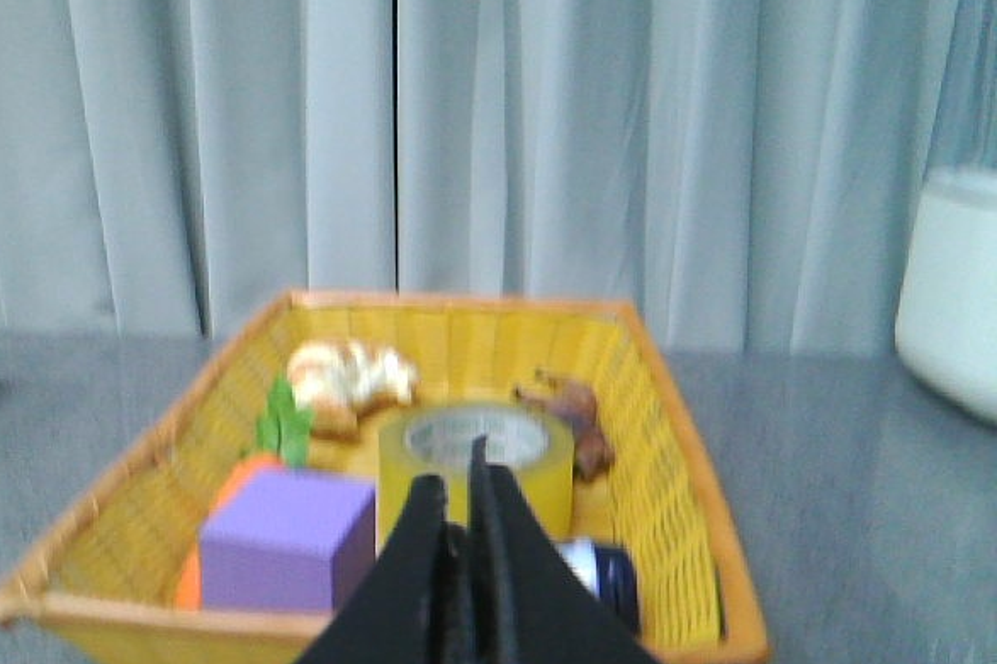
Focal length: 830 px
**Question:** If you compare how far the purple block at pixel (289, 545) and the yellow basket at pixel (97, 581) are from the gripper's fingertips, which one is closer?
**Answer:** the purple block

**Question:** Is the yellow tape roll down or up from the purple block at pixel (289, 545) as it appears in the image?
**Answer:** up

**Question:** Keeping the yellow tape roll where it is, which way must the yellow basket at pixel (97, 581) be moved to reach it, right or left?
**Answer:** right

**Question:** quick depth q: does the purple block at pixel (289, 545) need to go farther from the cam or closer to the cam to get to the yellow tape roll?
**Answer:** farther

